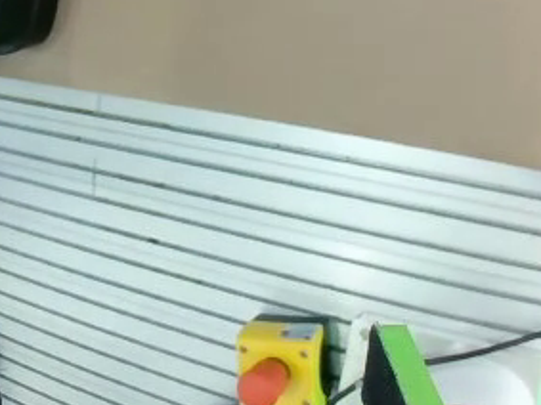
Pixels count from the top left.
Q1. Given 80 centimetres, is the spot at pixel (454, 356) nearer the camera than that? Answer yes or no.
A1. yes

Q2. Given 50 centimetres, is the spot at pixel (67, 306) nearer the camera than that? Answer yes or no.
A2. no

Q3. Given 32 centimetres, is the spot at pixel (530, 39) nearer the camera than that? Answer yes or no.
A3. no

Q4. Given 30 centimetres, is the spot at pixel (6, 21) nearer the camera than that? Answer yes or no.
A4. no

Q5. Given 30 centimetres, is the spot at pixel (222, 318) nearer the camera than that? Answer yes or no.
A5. no

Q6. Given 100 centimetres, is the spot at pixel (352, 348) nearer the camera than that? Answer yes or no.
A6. yes

